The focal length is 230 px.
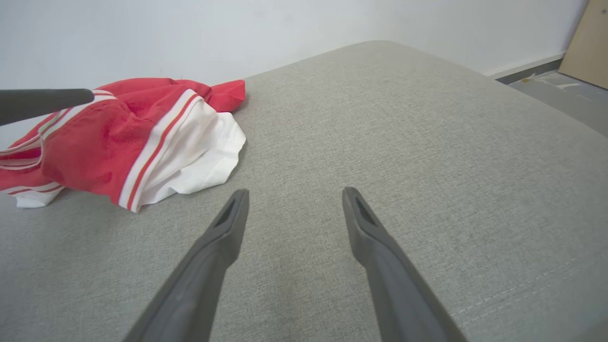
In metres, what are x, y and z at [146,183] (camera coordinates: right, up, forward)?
(-0.154, 0.005, 0.223)

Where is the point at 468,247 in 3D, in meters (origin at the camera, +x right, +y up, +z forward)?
(0.114, -0.042, 0.162)

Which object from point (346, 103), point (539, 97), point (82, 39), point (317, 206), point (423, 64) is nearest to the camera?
point (317, 206)

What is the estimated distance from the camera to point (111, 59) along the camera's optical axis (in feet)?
1.705

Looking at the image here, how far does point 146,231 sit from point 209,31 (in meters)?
0.527

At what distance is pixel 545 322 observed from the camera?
0.424 feet

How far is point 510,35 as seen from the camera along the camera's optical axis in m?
0.713

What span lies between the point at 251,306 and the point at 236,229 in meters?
0.096

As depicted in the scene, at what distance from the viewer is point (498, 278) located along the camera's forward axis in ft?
0.482

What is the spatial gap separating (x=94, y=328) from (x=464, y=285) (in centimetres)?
26.7

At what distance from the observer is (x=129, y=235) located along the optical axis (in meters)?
0.212

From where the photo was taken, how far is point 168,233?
207 millimetres

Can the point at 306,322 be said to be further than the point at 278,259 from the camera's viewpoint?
No

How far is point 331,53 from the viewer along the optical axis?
452 millimetres

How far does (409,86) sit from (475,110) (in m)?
0.085

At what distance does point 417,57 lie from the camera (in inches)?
14.37

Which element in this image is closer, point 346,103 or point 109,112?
point 109,112

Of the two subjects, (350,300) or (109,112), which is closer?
(350,300)

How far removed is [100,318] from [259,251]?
0.434 feet

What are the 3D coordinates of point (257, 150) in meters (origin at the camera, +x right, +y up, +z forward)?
(-0.053, 0.042, 0.257)

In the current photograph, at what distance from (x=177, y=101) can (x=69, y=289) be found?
194 mm

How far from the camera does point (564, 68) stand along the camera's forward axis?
827mm

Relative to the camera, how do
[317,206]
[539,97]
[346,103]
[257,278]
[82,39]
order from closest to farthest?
[257,278]
[317,206]
[346,103]
[82,39]
[539,97]
